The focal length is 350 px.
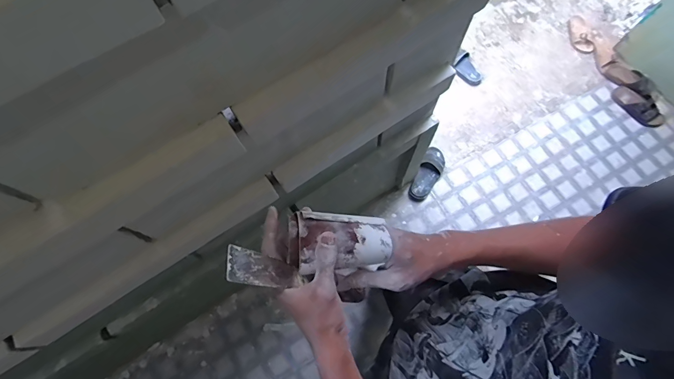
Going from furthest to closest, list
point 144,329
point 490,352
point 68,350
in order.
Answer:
point 144,329 > point 68,350 > point 490,352

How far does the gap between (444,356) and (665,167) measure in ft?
6.01

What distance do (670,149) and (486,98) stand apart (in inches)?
33.22

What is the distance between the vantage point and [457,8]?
26.75 inches

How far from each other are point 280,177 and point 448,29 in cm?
47.9

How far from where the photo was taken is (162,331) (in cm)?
145.8

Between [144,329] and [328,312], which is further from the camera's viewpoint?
[144,329]

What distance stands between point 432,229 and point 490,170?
405 millimetres

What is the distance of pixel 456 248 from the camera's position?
16.43 inches

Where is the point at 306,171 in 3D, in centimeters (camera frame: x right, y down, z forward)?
(-7.2, -4.4, 84.4)

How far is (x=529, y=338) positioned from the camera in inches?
11.79

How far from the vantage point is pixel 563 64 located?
1.86 m

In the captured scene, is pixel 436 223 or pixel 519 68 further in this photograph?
pixel 519 68

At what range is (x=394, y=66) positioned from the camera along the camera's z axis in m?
0.76

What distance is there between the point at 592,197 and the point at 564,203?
116mm

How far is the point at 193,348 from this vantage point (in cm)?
144.6

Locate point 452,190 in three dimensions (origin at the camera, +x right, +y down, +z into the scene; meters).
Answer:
(0.543, 0.003, 1.652)

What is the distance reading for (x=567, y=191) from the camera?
5.245 feet

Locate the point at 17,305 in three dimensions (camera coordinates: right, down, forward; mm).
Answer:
(-618, 224, 681)

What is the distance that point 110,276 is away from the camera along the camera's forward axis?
0.75 metres

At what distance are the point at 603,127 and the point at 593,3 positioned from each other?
80.8cm

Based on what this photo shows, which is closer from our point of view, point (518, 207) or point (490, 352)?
point (490, 352)

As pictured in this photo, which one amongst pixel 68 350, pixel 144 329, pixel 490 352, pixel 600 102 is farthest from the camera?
pixel 600 102
